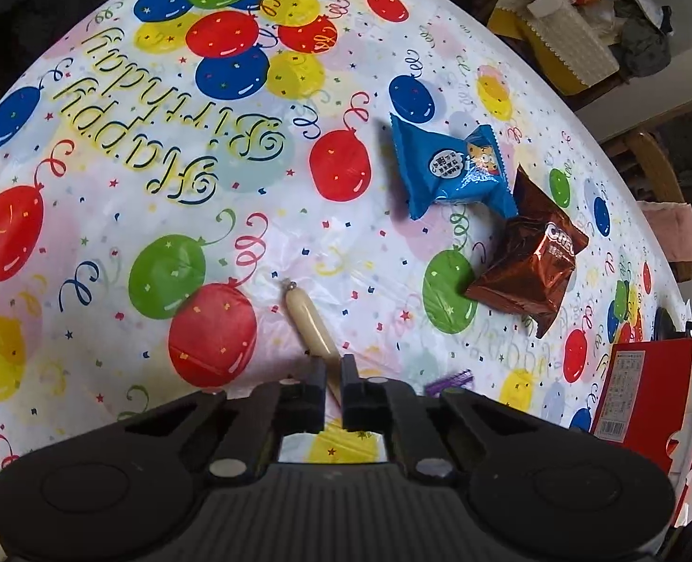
please estimate depth for the spot at pixel (295, 160)
Answer: 18.4 centimetres.
Is the distance from the camera to the spot at pixel (522, 189) smaller than the distance from the camera to the spot at pixel (547, 89)?
Answer: Yes.
Work out how far the spot at pixel (472, 194) is from the camera's viewpoint.
Answer: 19.7 centimetres.
From where the camera stands, is the spot at pixel (125, 305) or the spot at pixel (604, 189) closer?
Answer: The spot at pixel (125, 305).
How far away does the spot at pixel (281, 284) sit from the point where this was shot?
Answer: 17.2 centimetres.
How far apart are the spot at pixel (295, 160) and the spot at pixel (547, 89) in real space, point to point?
Answer: 34.8 centimetres.
